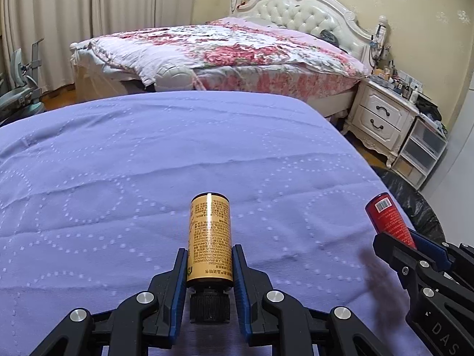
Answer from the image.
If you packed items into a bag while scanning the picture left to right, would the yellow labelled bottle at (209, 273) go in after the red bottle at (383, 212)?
no

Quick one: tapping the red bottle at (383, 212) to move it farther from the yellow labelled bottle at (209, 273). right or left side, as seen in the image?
left

